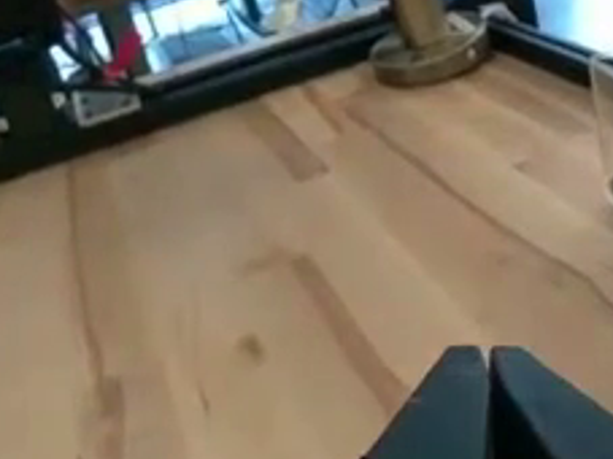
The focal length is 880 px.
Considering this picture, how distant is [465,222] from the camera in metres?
0.47

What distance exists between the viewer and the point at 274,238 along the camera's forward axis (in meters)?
0.51

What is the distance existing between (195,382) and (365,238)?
129 mm

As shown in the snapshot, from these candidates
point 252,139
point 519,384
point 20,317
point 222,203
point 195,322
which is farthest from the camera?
point 252,139

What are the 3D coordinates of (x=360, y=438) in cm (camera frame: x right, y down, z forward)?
(2.2, 8.1, 33.8)

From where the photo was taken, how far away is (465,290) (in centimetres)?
40.7

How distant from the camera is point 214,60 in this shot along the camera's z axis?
827 mm

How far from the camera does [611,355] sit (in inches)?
13.26

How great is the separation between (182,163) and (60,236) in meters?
0.11

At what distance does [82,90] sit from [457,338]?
0.48 meters

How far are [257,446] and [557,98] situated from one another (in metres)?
0.34

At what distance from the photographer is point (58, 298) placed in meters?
0.51

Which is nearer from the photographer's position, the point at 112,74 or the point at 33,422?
the point at 33,422

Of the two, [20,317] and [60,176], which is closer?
[20,317]

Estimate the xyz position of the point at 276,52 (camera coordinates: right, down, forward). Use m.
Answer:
(-0.023, -0.157, 0.796)

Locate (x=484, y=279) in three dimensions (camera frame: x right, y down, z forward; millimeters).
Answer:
(86, 24, 412)

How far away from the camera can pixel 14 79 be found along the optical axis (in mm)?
709

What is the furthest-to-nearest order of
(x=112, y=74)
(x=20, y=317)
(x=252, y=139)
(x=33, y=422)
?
(x=112, y=74)
(x=252, y=139)
(x=20, y=317)
(x=33, y=422)

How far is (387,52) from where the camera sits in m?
0.71

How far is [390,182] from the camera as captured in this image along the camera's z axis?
53.6cm

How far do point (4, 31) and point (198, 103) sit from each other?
6.04 inches

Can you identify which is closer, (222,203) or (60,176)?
(222,203)

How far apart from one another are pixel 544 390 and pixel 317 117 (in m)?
0.59
